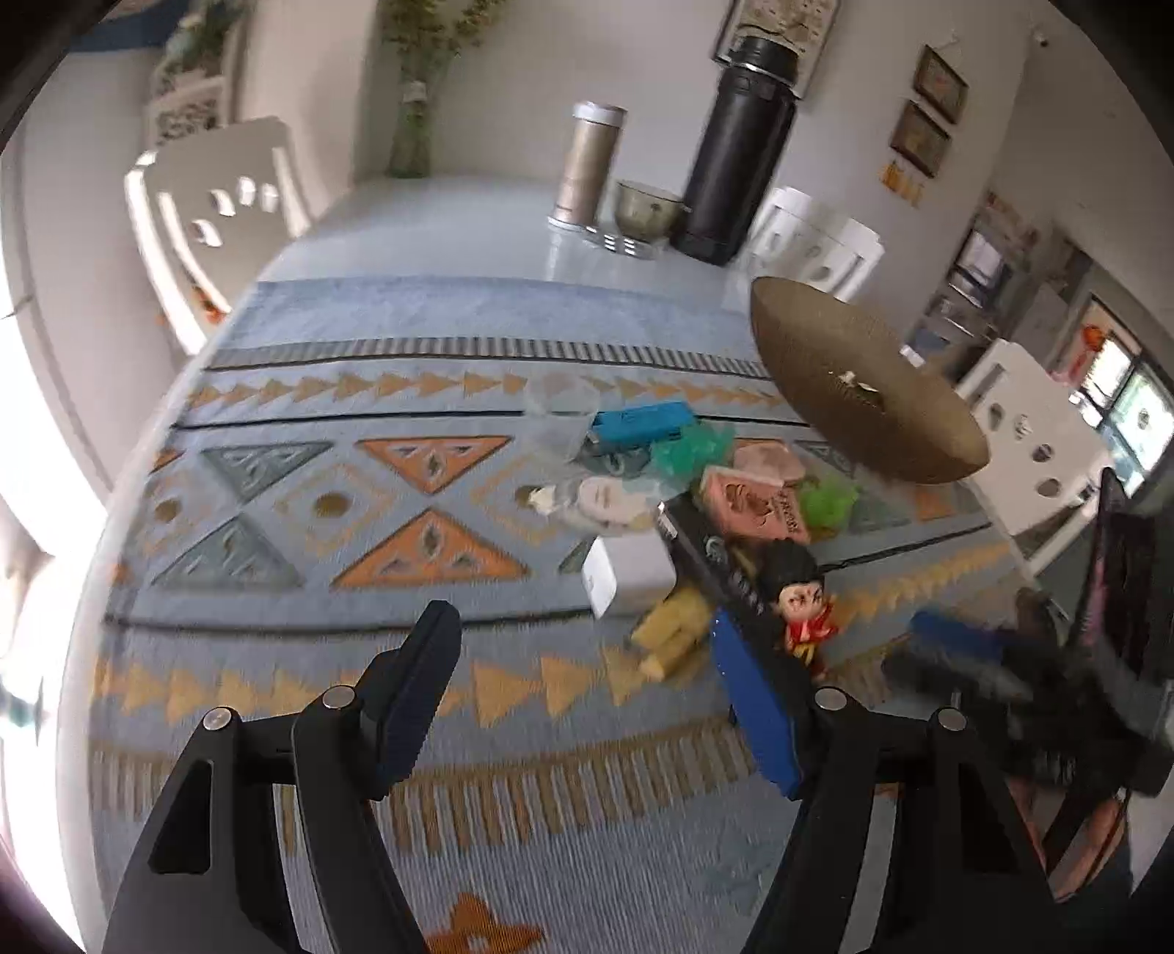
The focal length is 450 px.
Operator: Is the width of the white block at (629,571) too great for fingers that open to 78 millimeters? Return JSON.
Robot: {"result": false}
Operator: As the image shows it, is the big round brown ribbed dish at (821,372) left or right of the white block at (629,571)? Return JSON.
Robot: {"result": "right"}
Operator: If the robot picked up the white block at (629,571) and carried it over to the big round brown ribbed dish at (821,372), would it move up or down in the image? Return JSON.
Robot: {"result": "up"}
